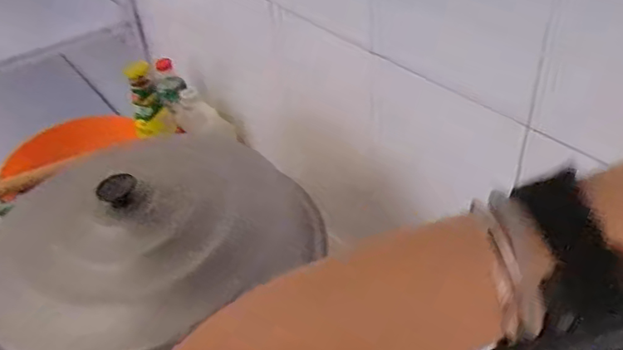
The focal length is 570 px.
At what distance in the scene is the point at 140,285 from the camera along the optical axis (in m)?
0.537

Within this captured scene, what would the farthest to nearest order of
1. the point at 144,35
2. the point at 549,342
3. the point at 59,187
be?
the point at 144,35, the point at 59,187, the point at 549,342

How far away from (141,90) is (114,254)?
1.323ft

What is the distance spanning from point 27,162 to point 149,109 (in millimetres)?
202

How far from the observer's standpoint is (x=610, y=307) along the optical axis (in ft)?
0.827

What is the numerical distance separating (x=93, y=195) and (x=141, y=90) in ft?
1.136

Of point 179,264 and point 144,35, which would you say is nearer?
point 179,264

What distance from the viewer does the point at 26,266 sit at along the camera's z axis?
59.2cm

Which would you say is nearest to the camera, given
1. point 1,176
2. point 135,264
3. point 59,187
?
point 135,264

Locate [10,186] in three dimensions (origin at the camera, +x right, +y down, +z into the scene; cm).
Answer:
(-45.5, 1.7, 86.4)

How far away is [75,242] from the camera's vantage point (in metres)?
0.539

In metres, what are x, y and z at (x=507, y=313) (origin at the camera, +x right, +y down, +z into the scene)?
(0.079, 0.056, 0.230)

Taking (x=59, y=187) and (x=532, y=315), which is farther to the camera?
(x=59, y=187)

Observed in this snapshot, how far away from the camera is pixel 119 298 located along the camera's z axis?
532 mm

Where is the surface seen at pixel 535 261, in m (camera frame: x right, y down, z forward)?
(0.085, 0.033, 0.218)

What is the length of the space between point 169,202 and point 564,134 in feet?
1.219

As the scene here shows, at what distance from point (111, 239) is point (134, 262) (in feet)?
0.122

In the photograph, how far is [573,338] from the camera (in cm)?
26.0

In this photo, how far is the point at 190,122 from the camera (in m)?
0.929

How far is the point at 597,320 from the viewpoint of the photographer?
25.5 centimetres

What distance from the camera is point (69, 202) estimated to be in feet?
1.832

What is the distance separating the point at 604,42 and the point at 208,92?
2.545ft
